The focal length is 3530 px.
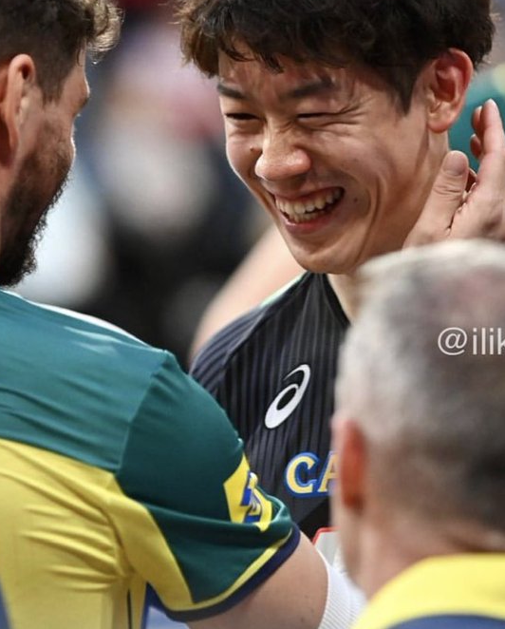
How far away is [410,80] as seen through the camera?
5278 mm

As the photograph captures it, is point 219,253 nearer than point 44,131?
No

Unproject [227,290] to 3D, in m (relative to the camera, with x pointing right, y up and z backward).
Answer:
(-0.06, 0.06, -8.64)

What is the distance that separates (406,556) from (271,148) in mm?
2129

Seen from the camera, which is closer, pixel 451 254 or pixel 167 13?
pixel 451 254

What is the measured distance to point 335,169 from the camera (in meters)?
5.26

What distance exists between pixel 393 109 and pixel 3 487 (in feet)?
5.05

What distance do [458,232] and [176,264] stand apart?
11355 mm

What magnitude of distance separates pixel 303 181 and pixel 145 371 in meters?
1.28

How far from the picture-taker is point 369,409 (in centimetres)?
322

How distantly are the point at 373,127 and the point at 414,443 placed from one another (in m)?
2.14

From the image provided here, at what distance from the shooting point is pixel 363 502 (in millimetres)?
3263

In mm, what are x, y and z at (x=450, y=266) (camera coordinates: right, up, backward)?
(187, 45, -3339)

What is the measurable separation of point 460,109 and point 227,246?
11.0 meters

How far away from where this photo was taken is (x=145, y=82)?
56.3ft

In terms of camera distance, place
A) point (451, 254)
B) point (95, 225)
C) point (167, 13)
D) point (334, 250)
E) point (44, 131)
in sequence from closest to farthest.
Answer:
point (451, 254) < point (44, 131) < point (334, 250) < point (95, 225) < point (167, 13)

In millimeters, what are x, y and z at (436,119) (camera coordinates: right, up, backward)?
(280, 297, -5376)

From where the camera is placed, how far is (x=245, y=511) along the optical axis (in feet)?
13.7

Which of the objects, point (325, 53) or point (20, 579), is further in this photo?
point (325, 53)

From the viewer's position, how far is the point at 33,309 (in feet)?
13.7

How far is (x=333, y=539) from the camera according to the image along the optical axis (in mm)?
5147

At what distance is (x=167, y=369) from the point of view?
4.14 metres

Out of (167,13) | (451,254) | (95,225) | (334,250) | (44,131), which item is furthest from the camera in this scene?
(167,13)
